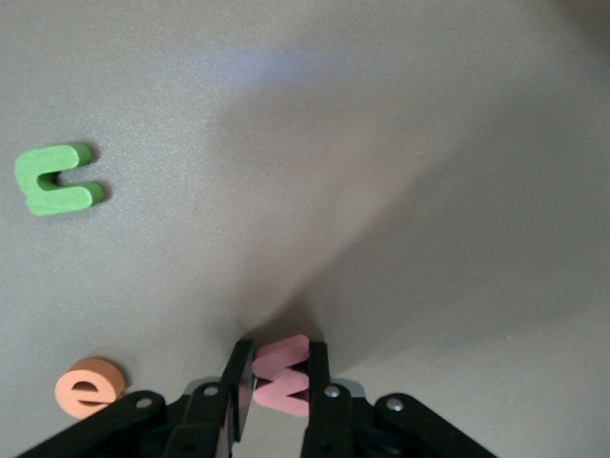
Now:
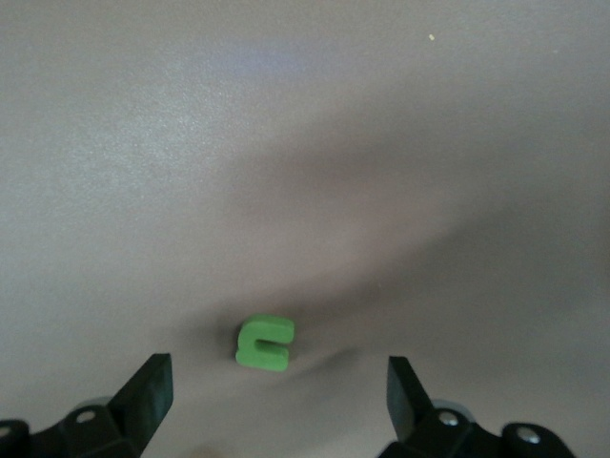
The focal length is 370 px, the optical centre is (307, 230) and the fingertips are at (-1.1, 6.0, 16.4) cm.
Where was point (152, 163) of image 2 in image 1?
out of view
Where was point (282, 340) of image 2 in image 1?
[67, 165]
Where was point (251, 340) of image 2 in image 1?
[31, 176]
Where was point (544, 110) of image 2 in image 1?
out of view
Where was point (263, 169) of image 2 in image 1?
out of view
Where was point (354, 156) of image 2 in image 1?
out of view
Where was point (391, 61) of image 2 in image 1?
out of view
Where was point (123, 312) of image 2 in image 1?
out of view
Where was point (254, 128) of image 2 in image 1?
out of view
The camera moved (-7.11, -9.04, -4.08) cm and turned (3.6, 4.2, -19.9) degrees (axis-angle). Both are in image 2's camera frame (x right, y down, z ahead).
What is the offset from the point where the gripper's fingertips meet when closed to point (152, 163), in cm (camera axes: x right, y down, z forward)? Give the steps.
In image 1: out of view, so can't triangulate
Depth by eye ≈ 15.8 cm
Right of the camera = (x − centre x) × depth ÷ focal length = (152 − 307) × 15.8 ÷ 370 = -6.6 cm
Down from the camera = (y − centre y) × depth ÷ focal length = (163 − 230) × 15.8 ÷ 370 = -2.9 cm
Offset = (right, down, depth) − fingertips = (-6.6, -2.9, 15.8) − (-1.1, 6.0, 16.4) = (-5.5, -8.9, -0.6) cm
Between the fingers? no
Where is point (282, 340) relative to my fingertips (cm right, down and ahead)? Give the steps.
In image 1: (67, 165)
Lens distortion: small
With the camera's turn undone = (67, 165) rotated by (-3.6, -4.2, 19.9) degrees = (66, 101)
Shift in y = 101 − 340 = -239 px
Pixels from centre = 101 − 230 = -129 px
Depth = (focal length × move down − pixels from centre × move ahead) ÷ shift = (370 × (-9.04) − (-129) × (-4.08)) ÷ (-239) = (-3344.8 − 526.32) ÷ (-239) = -3871.12 ÷ (-239) = 16.2 cm
Right of the camera = (x − centre x) × depth ÷ focal length = (282 − 307) × 16.2 ÷ 370 = -1.1 cm
Down from the camera = (y − centre y) × depth ÷ focal length = (340 − 230) × 16.2 ÷ 370 = 4.8 cm
Offset = (right, down, depth) − fingertips = (-1.1, 4.8, 16.2) − (-1.1, 6.0, 16.4) = (0.0, -1.2, -0.2) cm
Between the fingers? maybe
